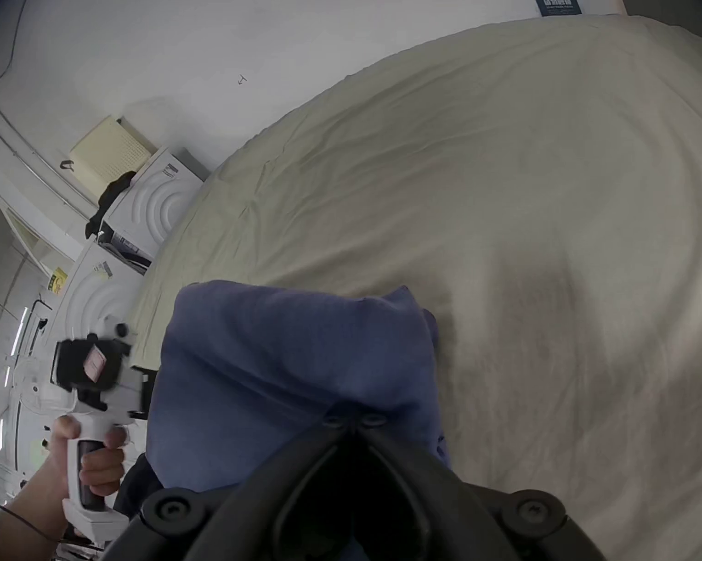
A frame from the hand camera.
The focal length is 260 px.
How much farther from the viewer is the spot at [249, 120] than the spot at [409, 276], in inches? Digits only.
36.8

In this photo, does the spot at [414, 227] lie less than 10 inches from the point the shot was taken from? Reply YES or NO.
YES

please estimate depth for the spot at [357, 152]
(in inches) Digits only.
10.5

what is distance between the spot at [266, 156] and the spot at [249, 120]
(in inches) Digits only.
32.2

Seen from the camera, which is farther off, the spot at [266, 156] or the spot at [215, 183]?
spot at [215, 183]

